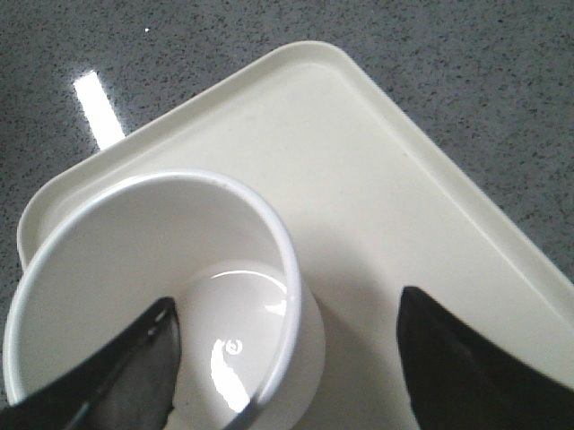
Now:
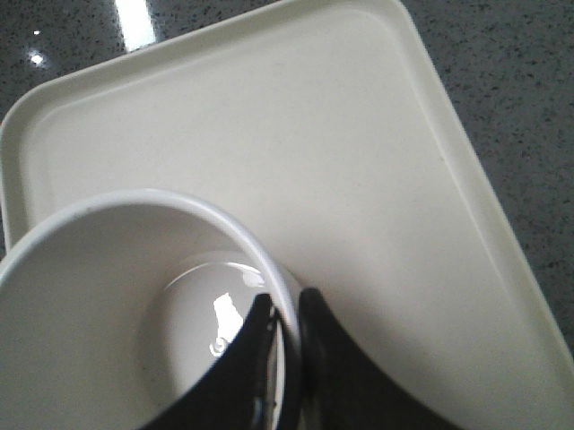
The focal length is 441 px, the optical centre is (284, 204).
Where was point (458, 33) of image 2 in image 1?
[391, 61]
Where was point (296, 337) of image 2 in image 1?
moved
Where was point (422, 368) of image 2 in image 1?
hidden
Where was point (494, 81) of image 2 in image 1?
[431, 88]
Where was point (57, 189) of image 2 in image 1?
hidden
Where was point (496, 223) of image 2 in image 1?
[467, 191]
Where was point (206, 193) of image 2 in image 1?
hidden
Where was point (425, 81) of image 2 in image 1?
[374, 99]
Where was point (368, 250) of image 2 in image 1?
[364, 244]
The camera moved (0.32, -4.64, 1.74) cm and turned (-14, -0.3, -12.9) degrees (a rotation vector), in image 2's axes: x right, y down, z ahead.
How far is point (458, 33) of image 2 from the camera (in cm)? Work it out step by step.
Match in image 1: (391, 61)
Lens distortion: small
With the camera's turn undone = (391, 61) rotated by (14, 0.3, 12.9) degrees = (451, -38)
Parallax in y = -38 - 33 = -71 px
Pixels from centre = -38 - 204 = -242 px
Depth = (focal length * move down - pixels from centre * move ahead) / parallax = (441 * (-4.64) - (-242) * 1.74) / (-71) = (-2046.24 - (-421.08)) / (-71) = -1625.16 / (-71) = 22.9 cm
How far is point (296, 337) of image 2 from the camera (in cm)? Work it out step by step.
Match in image 1: it moved, so can't triangulate
Depth by eye: about 10.0 cm
